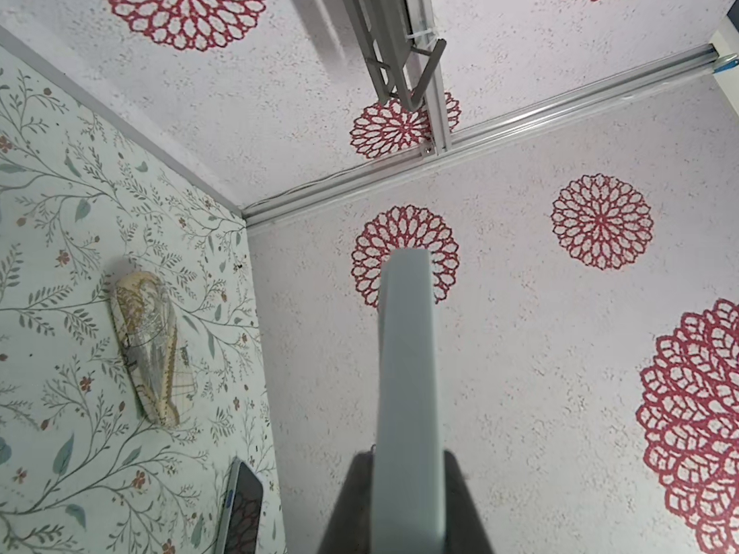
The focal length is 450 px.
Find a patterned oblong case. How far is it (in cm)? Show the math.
Location: (155, 350)
Endpoints: (131, 273), (175, 426)
Apparent size = √((175 - 131)² + (426 - 273)²) = 159 px
Actual size ≈ 15.6 cm
Depth = focal length × actual size / apparent size = 450 × 15.6 / 159 = 44.2 cm
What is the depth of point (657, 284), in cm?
75.3
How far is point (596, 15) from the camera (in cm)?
69.4
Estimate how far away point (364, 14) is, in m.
0.46
